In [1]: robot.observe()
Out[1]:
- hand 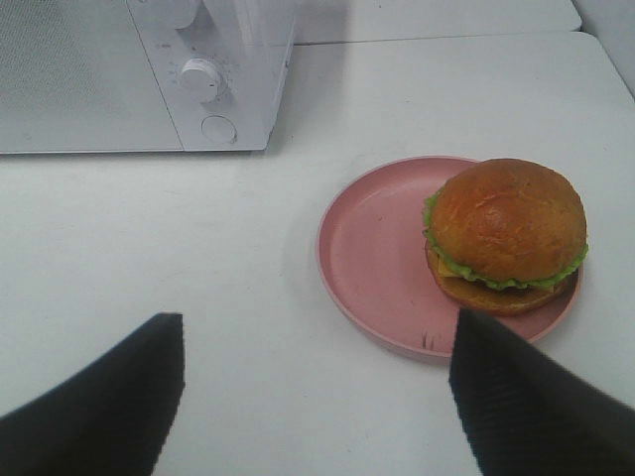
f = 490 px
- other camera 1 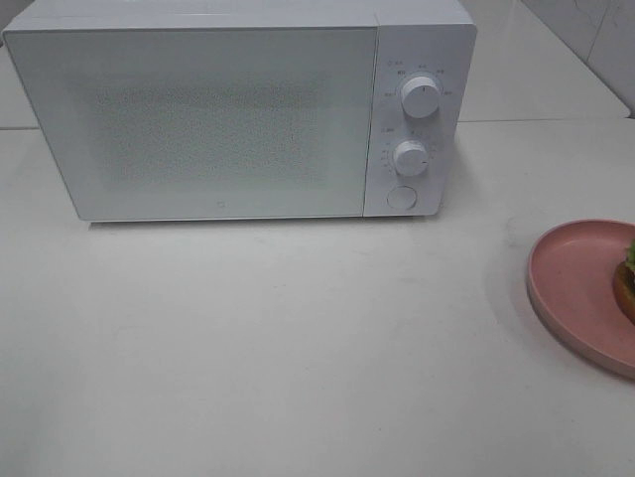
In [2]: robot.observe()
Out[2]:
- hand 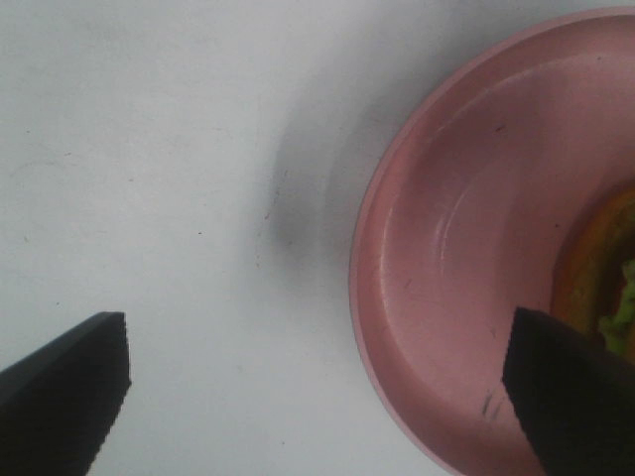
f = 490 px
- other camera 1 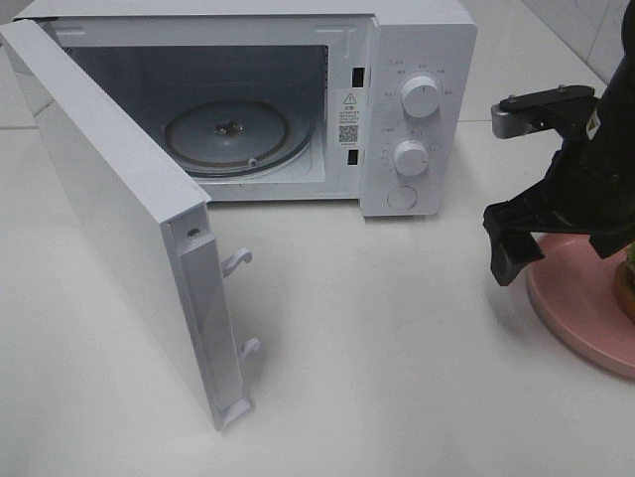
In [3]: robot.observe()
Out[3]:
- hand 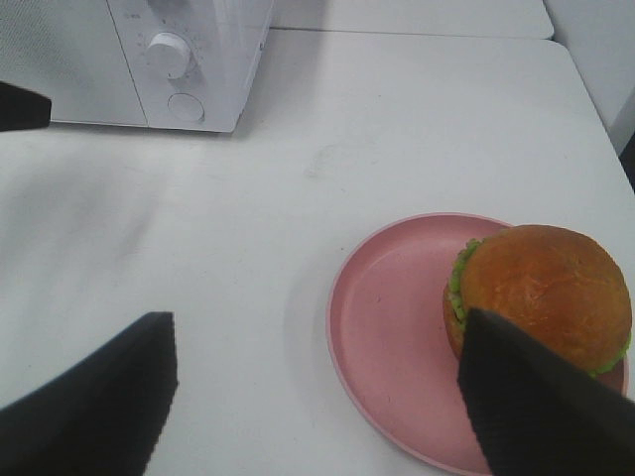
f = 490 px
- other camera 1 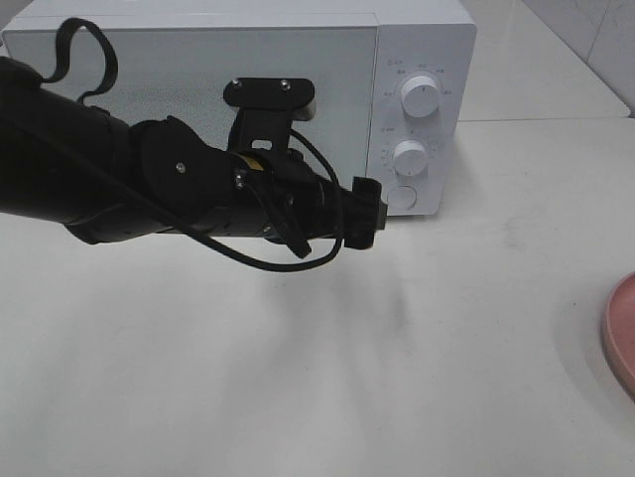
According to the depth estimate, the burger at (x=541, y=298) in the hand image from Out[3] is 11 inches from the camera.
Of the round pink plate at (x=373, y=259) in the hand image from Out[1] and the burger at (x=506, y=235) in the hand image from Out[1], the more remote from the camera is the round pink plate.
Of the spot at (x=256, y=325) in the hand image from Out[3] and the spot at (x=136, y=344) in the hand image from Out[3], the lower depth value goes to the spot at (x=136, y=344) in the hand image from Out[3].
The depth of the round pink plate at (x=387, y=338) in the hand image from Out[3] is 15 inches.
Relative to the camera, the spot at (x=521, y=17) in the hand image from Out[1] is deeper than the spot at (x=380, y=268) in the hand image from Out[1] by 10 inches.
